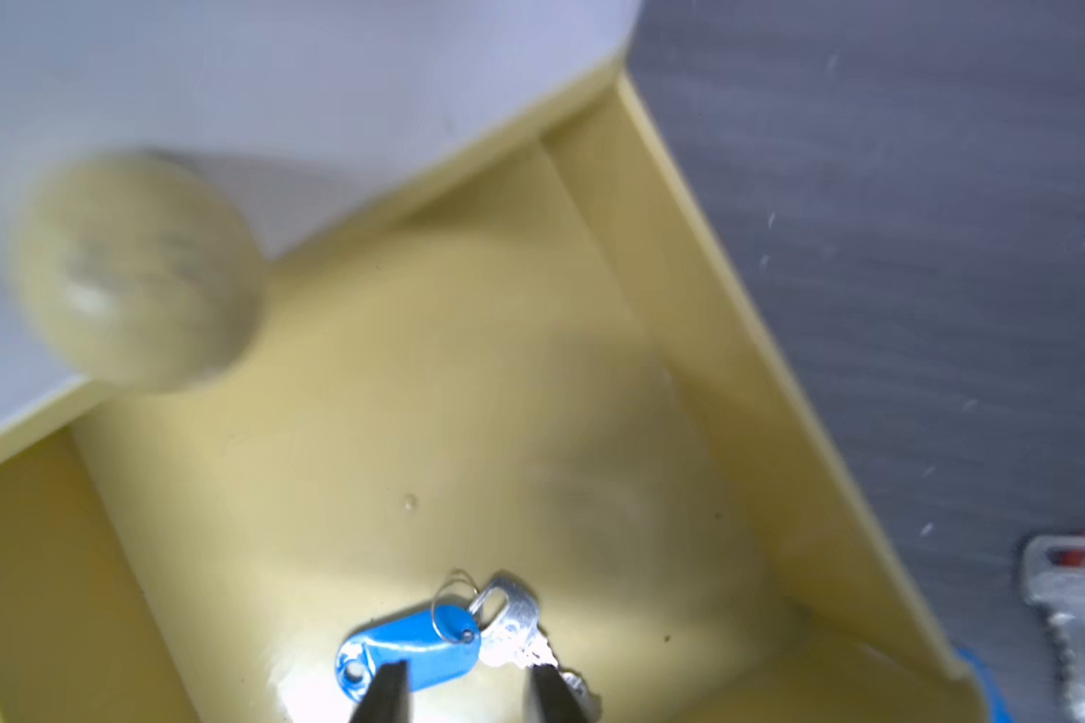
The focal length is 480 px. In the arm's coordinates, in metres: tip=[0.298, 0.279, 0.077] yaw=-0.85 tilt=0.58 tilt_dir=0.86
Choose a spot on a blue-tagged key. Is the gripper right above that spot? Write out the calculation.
Blue-tagged key: at (437, 647)
Spot straight below the gripper: (500, 600)
Error right in the image ≈ -0.020 m
Error up in the image ≈ -0.013 m
Image right, in the arm's axes = (cos(yaw), sin(yaw)) = (cos(-0.85), sin(-0.85)) = (0.660, -0.751)
Image up, in the arm's axes = (-sin(yaw), cos(yaw)) = (0.751, 0.660)
Move = error right * image right + error up * image up = -0.020 * (0.660, -0.751) + (-0.013) * (0.751, 0.660) = (-0.023, 0.006) m
Goal = tip + move = (0.298, 0.279) + (-0.023, 0.006) = (0.275, 0.285) m
Distance to move = sqrt((-0.023)^2 + 0.006^2) = 0.024 m
Lined up (within 0.02 m)? 0.024 >= 0.02, so no
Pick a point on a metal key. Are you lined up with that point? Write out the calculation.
Metal key: at (513, 638)
Spot straight below the gripper: (500, 600)
Error right in the image ≈ 0.005 m
Error up in the image ≈ -0.011 m
Image right, in the arm's axes = (cos(yaw), sin(yaw)) = (cos(-0.85), sin(-0.85)) = (0.660, -0.751)
Image up, in the arm's axes = (-sin(yaw), cos(yaw)) = (0.751, 0.660)
Move = error right * image right + error up * image up = 0.005 * (0.660, -0.751) + (-0.011) * (0.751, 0.660) = (-0.005, -0.011) m
Goal = tip + move = (0.298, 0.279) + (-0.005, -0.011) = (0.293, 0.268) m
Distance to move = sqrt((-0.005)^2 + (-0.011)^2) = 0.012 m
Lined up (within 0.02 m)? 0.012 < 0.02, so yes
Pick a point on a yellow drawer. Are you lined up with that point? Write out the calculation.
Yellow drawer: at (509, 390)
Spot straight below the gripper: (500, 600)
Error right in the image ≈ 0.004 m
Error up in the image ≈ 0.063 m
Image right, in the arm's axes = (cos(yaw), sin(yaw)) = (cos(-0.85), sin(-0.85)) = (0.660, -0.751)
Image up, in the arm's axes = (-sin(yaw), cos(yaw)) = (0.751, 0.660)
Move = error right * image right + error up * image up = 0.004 * (0.660, -0.751) + 0.063 * (0.751, 0.660) = (0.050, 0.039) m
Goal = tip + move = (0.298, 0.279) + (0.050, 0.039) = (0.348, 0.318) m
Distance to move = sqrt(0.050^2 + 0.039^2) = 0.063 m
Lined up (within 0.02 m)? 0.063 >= 0.02, so no
